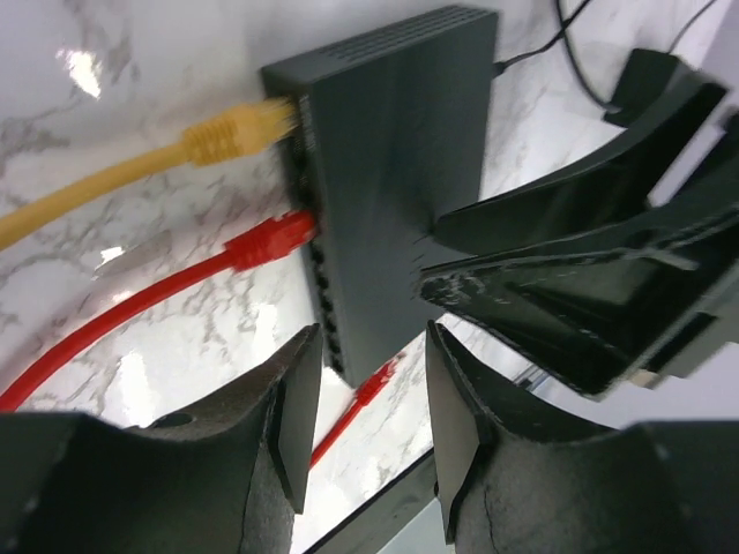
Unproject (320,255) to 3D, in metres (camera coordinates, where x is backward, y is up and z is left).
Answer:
(-0.188, 0.010, 0.023)

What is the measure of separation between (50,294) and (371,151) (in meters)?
0.112

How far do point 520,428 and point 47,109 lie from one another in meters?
0.130

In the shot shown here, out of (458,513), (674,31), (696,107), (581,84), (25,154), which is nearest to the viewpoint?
(458,513)

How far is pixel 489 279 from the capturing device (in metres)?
0.170

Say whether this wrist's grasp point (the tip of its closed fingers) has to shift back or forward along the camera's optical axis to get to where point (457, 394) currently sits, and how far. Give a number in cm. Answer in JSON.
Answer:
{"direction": "back", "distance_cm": 5.7}

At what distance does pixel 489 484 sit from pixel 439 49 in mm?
150

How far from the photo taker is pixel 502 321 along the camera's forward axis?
0.179 metres

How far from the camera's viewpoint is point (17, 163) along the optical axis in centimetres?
11.3

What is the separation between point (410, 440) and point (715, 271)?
330 mm

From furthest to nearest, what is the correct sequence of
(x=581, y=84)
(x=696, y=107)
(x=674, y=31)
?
(x=674, y=31), (x=581, y=84), (x=696, y=107)

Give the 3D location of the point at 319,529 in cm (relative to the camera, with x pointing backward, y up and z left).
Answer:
(-36.2, -20.2, 4.6)

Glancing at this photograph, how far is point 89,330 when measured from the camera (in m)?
0.140

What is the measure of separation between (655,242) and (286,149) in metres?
0.127

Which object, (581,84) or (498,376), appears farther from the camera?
(581,84)

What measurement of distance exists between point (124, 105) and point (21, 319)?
69 millimetres

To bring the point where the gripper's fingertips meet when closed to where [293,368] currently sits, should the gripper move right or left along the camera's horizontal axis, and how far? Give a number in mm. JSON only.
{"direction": "left", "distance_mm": 17}

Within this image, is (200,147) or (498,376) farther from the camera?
(200,147)

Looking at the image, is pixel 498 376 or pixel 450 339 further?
pixel 450 339

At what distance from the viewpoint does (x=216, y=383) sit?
0.200m

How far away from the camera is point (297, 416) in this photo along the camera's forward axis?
0.103 metres

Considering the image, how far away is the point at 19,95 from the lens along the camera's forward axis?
10.7 cm

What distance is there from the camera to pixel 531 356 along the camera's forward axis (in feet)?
0.575

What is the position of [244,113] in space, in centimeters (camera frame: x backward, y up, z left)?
(-13.5, 4.9, 3.9)

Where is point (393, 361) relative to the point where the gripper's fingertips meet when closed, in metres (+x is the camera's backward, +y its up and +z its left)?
(-0.158, -0.038, -0.013)

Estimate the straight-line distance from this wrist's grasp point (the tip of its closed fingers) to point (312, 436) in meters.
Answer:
0.038

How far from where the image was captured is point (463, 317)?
0.602 ft
